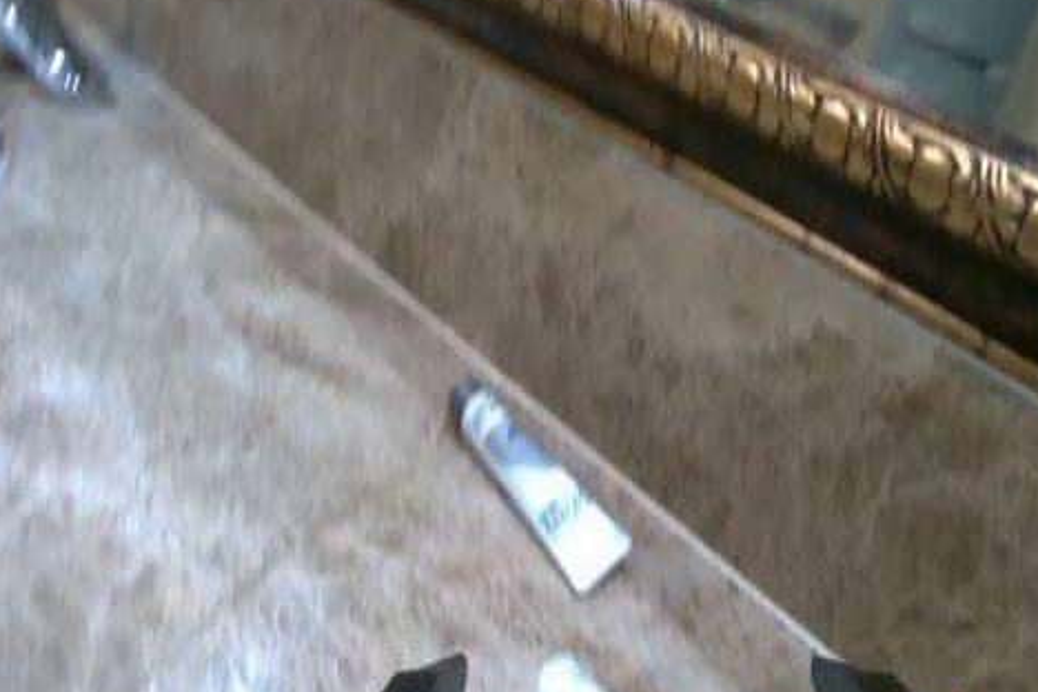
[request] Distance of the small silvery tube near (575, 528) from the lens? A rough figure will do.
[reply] 34 cm
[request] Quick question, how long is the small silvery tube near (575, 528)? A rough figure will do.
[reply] 11 cm
